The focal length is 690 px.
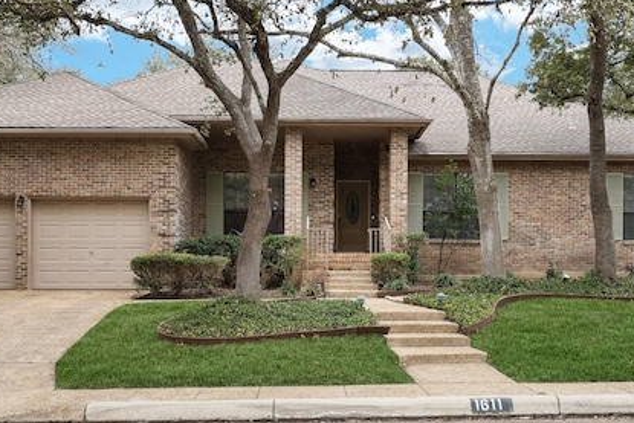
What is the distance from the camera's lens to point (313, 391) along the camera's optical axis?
8112mm

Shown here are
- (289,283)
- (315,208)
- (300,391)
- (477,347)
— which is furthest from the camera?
(315,208)

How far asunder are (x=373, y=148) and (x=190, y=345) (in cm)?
1187

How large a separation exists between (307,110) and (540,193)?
717 cm

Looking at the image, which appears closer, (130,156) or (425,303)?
(425,303)

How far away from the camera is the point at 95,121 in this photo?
16296 mm

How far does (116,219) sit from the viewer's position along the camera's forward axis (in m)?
16.6

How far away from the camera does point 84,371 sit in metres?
8.77

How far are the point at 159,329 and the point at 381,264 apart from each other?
21.7ft

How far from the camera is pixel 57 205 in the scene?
651 inches

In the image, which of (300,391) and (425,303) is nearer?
(300,391)

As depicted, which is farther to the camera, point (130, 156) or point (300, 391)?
point (130, 156)

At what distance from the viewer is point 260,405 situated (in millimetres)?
7500

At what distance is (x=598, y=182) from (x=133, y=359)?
1021cm

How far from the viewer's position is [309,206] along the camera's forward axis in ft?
62.6

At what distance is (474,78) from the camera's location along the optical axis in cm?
1502

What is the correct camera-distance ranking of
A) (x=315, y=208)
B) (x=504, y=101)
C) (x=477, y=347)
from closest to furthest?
(x=477, y=347) → (x=315, y=208) → (x=504, y=101)

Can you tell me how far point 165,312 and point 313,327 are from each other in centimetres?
319

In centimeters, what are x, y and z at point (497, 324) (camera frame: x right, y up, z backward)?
(282, -177, -1097)

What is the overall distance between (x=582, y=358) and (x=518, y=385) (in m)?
1.42

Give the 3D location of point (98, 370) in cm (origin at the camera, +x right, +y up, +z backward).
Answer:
(-280, -203, -880)

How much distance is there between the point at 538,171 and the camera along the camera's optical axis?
1974cm

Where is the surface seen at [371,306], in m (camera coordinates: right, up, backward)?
(0.98, -1.69, -12.44)
